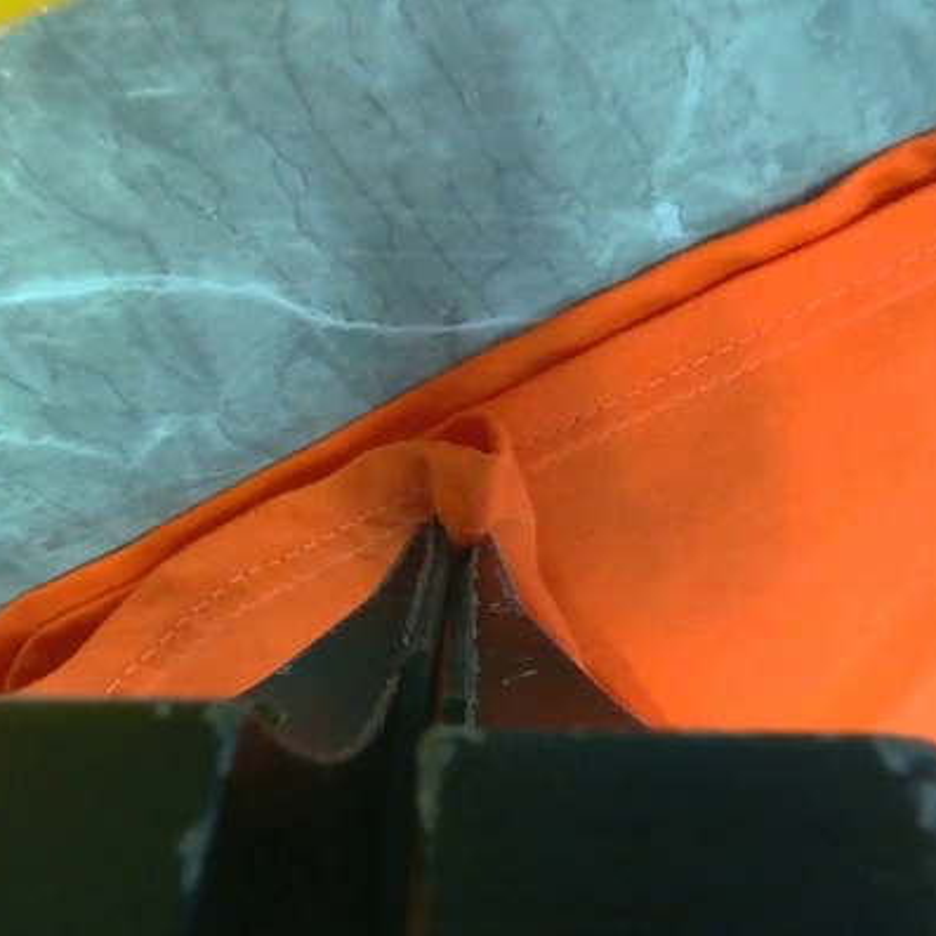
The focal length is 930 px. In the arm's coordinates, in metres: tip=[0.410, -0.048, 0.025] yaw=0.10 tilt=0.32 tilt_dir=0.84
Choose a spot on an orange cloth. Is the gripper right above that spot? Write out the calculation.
Orange cloth: pixel (894, 460)
Going straight down, the gripper lands at: (445, 496)
Offset right in the picture ≈ 0.084 m
Offset up in the picture ≈ -0.003 m
Picture right, in the arm's axes = (cos(yaw), sin(yaw)) = (cos(0.10), sin(0.10)) = (0.995, 0.100)
Picture up, in the arm's axes = (-sin(yaw), cos(yaw)) = (-0.100, 0.995)
Move = offset right · picture right + offset up · picture up = 0.084 · (0.995, 0.100) + (-0.003) · (-0.100, 0.995) = (0.084, 0.005) m
Target = tip + move = (0.410, -0.048) + (0.084, 0.005) = (0.494, -0.043) m
Length of the move = √(0.084² + 0.005²) = 0.084 m
Lined up (within 0.02 m)? 0.084 ≥ 0.02, so no
